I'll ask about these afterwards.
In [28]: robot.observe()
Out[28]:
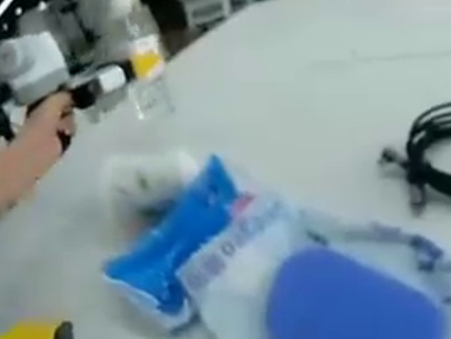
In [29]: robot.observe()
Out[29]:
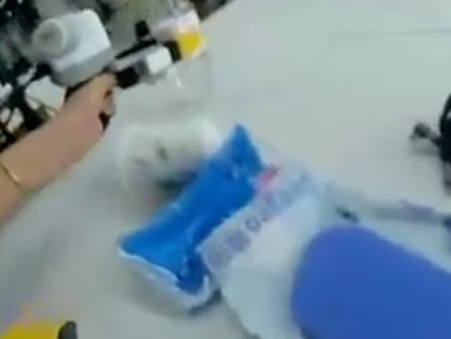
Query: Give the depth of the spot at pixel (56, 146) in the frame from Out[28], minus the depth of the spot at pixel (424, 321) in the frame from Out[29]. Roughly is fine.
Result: 0.23 m.
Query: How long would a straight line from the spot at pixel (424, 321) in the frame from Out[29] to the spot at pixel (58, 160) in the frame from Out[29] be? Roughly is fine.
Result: 0.34 m.
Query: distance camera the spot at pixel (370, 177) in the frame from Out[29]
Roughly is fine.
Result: 0.24 m.
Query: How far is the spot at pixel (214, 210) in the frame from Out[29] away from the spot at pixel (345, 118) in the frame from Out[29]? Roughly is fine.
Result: 0.15 m.
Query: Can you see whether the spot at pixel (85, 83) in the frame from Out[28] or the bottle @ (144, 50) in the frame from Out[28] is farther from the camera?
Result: The bottle @ (144, 50) in the frame from Out[28].
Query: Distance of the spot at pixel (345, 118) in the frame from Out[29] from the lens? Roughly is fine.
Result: 0.31 m.
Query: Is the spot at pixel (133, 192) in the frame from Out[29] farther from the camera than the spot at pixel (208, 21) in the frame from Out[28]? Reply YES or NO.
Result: NO.
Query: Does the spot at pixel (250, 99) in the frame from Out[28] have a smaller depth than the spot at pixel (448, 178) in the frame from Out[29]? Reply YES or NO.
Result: NO.
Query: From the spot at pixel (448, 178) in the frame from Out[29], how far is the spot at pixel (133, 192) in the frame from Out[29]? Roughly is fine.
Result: 0.30 m.
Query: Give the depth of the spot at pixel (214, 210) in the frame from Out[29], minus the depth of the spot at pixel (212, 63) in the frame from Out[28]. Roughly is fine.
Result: -0.45 m.
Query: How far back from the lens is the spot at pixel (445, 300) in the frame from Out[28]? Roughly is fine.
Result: 0.15 m.
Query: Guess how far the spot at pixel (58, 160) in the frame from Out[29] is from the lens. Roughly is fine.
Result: 0.34 m.
